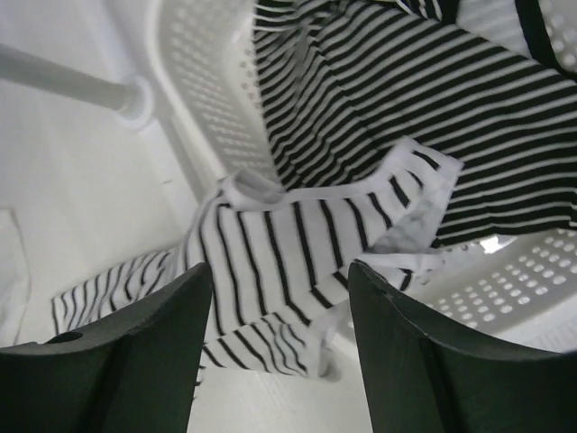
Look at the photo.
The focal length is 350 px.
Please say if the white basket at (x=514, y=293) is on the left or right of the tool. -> Right, no doubt.
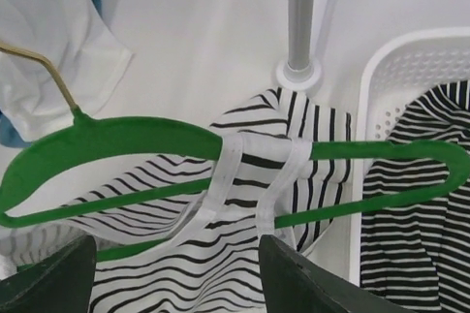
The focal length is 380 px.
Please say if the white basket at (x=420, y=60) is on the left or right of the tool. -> Right, no doubt.
